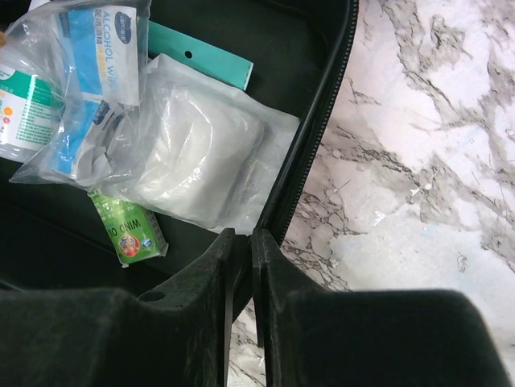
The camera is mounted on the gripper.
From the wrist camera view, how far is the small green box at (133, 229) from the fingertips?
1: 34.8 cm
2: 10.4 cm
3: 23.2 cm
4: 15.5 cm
2
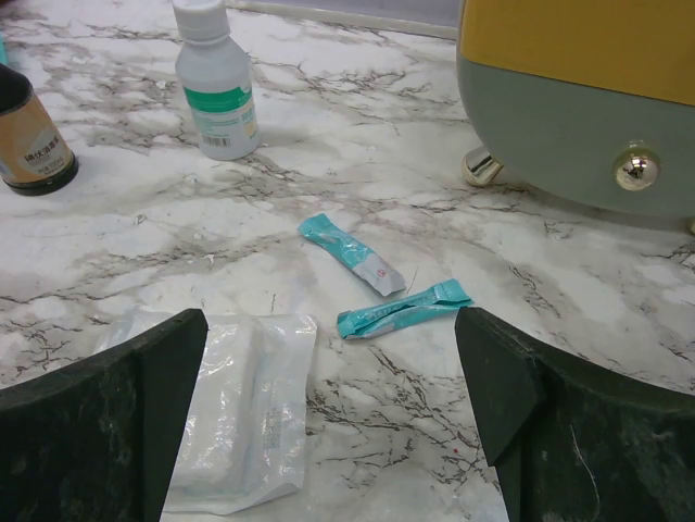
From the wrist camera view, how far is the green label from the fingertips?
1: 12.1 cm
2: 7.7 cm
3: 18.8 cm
3
